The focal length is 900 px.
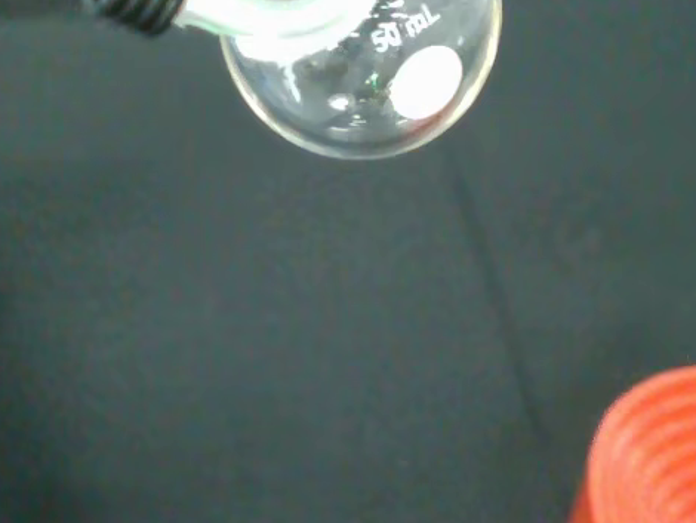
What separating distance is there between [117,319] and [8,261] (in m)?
0.055

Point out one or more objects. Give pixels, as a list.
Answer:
- flask (363, 55)

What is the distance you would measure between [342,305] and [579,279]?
0.318ft

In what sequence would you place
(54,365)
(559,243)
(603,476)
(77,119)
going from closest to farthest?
(603,476)
(54,365)
(559,243)
(77,119)

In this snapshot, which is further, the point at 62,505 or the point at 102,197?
the point at 102,197

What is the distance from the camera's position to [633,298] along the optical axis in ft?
1.182

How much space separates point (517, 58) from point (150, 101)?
184mm

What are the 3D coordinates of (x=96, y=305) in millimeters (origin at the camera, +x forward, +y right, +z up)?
(351, -97, -17)

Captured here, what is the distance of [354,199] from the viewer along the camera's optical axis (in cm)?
39.1

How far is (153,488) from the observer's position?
30.4 cm

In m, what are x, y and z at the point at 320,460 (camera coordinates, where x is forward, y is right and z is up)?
(0.312, -0.009, -0.068)

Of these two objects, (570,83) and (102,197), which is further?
(570,83)

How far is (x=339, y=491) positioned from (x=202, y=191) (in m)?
0.151

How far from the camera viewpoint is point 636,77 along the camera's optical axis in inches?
17.67

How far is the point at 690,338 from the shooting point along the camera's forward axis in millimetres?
349

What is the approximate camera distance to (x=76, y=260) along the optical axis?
36.6 cm

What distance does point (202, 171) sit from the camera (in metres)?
0.400

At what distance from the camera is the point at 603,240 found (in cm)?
38.0
